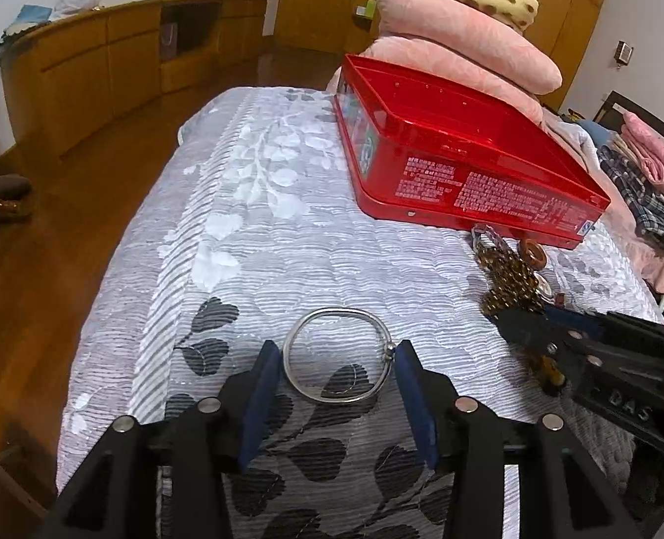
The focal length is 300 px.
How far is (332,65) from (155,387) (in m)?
3.105

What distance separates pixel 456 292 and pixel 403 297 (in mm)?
36

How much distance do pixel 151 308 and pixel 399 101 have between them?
355mm

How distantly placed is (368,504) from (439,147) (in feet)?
0.577

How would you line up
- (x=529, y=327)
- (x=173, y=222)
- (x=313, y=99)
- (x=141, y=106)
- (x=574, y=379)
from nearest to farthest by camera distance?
(x=574, y=379)
(x=529, y=327)
(x=173, y=222)
(x=313, y=99)
(x=141, y=106)

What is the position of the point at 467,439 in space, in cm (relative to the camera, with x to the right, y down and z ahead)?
(3.3, 4.2, 6.1)

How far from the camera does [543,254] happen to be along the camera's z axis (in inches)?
8.02

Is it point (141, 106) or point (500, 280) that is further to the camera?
point (141, 106)

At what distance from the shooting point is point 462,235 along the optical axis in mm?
203

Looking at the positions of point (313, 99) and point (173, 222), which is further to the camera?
point (313, 99)

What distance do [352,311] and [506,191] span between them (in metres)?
0.137

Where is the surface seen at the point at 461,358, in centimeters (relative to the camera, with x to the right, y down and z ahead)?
(6.4, 4.4, 13.6)

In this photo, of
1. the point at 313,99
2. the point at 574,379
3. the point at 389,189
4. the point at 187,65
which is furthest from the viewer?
the point at 187,65

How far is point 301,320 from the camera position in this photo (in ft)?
0.443

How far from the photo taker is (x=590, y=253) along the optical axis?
0.243 m

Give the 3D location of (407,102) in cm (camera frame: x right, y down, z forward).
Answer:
(9.5, -21.2, 33.4)

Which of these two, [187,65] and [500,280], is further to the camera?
[187,65]

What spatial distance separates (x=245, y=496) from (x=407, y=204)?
178 millimetres

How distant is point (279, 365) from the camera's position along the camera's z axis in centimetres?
11.5

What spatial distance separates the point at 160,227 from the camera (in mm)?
153

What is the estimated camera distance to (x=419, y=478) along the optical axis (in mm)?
95

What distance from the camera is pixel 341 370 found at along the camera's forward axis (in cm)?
12.3

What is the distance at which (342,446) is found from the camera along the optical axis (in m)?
0.101
